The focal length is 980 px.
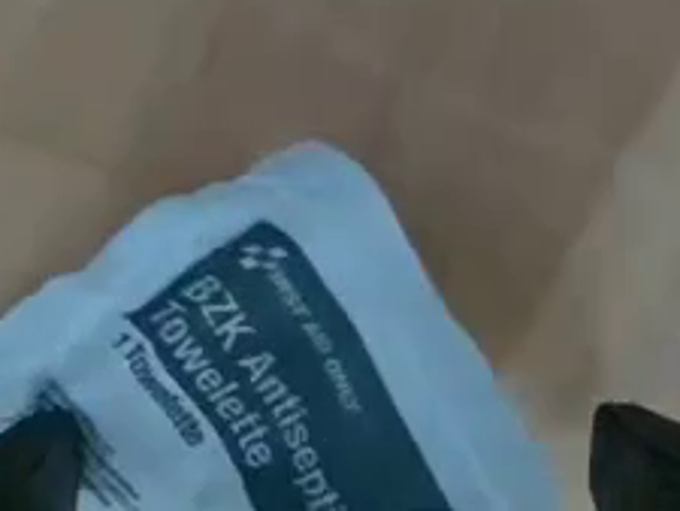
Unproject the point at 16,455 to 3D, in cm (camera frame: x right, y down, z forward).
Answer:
(-3.1, 1.9, 9.0)

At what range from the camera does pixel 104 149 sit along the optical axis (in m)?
0.094

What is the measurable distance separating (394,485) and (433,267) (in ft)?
0.079

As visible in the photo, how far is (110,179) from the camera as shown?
95mm

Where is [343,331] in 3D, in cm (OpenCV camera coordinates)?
(0.0, 0.8, 10.0)

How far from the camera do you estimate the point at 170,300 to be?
0.320ft

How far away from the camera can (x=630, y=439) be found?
100 millimetres

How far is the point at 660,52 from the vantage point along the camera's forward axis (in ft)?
0.313

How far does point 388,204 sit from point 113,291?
1.13 inches

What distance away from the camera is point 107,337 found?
99 mm

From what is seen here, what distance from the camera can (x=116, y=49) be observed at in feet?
0.294

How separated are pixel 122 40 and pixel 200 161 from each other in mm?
14

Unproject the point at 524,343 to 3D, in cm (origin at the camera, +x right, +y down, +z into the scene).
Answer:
(2.0, 1.0, 10.9)

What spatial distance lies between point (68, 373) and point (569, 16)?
0.200 feet

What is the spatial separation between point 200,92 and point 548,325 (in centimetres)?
4.5

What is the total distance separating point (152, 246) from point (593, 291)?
4.7cm

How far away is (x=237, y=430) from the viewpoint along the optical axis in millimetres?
103

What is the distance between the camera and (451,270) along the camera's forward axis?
0.341 ft
